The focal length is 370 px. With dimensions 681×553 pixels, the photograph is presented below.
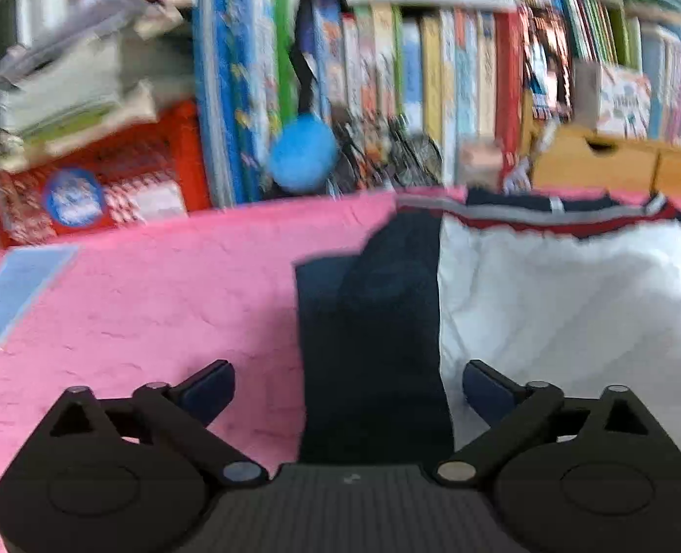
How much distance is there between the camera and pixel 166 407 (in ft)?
0.261

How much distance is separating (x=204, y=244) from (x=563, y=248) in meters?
0.314

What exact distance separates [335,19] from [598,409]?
40.0 cm

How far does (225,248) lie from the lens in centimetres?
32.7

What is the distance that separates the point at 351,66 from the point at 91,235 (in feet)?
1.187

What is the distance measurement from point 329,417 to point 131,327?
0.170 metres

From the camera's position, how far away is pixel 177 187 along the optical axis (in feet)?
1.173

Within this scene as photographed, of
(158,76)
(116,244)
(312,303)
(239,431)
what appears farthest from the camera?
(116,244)

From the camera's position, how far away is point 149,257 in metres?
0.327

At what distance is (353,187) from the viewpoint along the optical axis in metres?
0.407

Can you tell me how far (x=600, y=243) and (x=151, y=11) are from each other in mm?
476

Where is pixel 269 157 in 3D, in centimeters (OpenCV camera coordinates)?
(-7.1, -11.8, 34.8)

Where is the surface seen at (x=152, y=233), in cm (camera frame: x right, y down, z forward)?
(-20.8, -4.7, 36.7)

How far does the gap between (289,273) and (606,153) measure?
16.86 inches

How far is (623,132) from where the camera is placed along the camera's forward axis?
353 millimetres

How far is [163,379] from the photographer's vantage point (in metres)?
0.201

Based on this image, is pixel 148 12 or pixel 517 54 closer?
pixel 148 12

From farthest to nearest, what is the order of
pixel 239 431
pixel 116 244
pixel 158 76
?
pixel 116 244 → pixel 158 76 → pixel 239 431

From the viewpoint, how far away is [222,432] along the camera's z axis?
169mm

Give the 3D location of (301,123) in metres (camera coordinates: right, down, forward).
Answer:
(-0.039, -0.152, 0.341)

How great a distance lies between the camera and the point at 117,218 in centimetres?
37.0

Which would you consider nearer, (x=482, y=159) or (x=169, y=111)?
(x=169, y=111)
